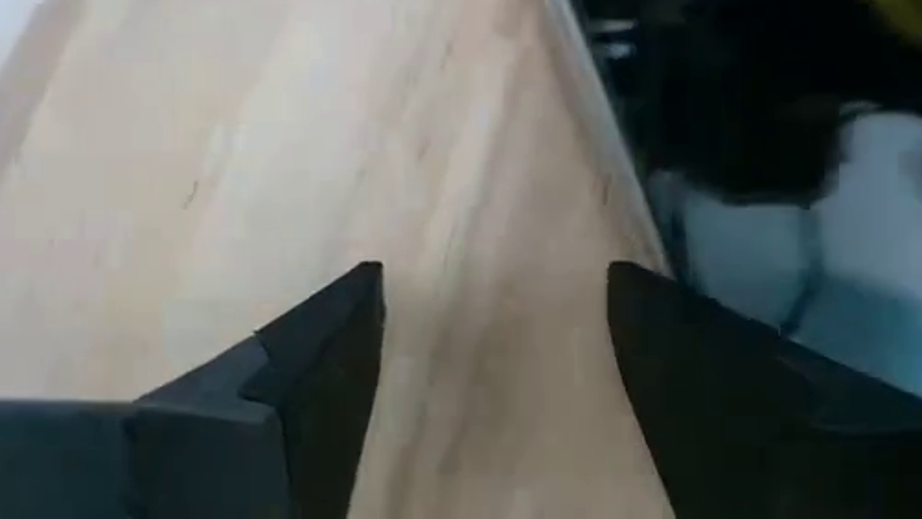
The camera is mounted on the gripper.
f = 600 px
1. Tell me the sideways distance I'd have to cover to line up with the black smartphone @ (703,23). In metres, please.
It comes to 0.045 m to the right.
2. What's the approach distance from the fingertips to the black smartphone @ (703,23) (metres)?
About 0.030 m along the axis.
